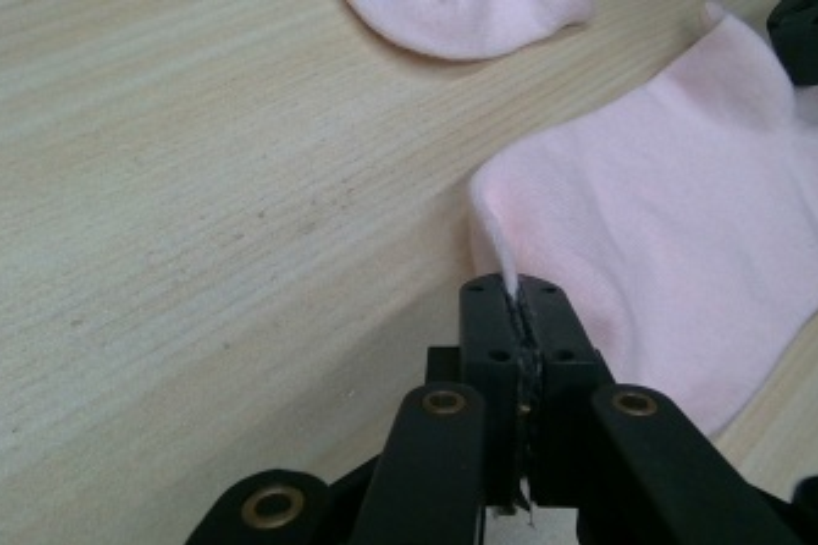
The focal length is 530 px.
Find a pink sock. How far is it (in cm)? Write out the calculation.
Location: (697, 204)
Edge pixels: (603, 110), (809, 316)
Size in pixels = √((809 − 603)² + (316 − 110)²) = 291 px
Real size ≈ 8.1 cm
Depth = focal length × real size ÷ size in pixels = 530 × 8.1 ÷ 291 = 14.8 cm
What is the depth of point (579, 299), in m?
0.109
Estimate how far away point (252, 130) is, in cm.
11.9
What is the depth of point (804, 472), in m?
0.128
